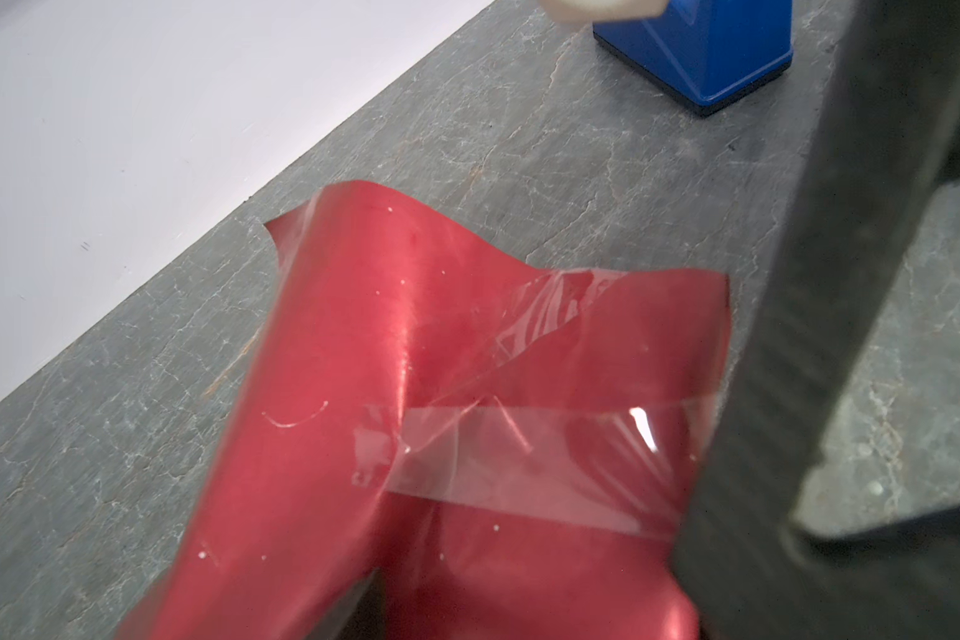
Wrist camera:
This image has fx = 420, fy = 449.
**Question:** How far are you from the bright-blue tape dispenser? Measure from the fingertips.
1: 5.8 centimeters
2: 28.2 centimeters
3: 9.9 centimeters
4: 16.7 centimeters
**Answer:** 2: 28.2 centimeters

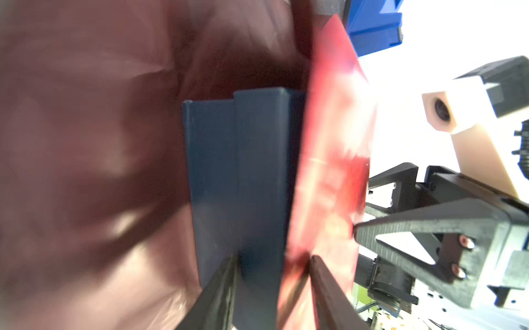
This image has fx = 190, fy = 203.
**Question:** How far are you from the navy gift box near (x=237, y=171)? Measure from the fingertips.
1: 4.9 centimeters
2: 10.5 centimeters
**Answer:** 1: 4.9 centimeters

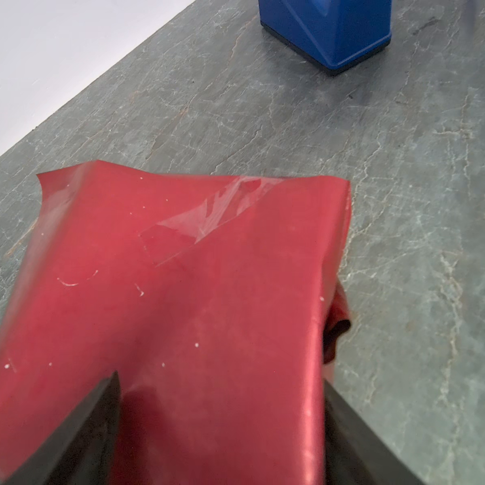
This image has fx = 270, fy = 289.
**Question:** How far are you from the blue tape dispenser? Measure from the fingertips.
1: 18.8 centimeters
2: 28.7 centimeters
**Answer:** 2: 28.7 centimeters

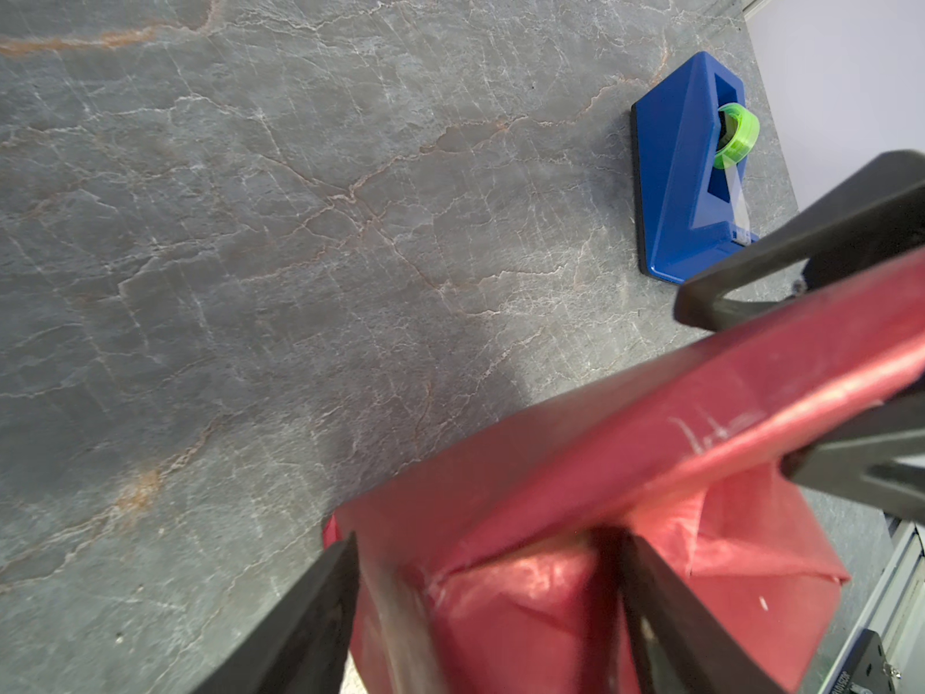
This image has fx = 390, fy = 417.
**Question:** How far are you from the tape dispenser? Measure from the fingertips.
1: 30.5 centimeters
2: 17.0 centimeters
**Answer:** 1: 30.5 centimeters

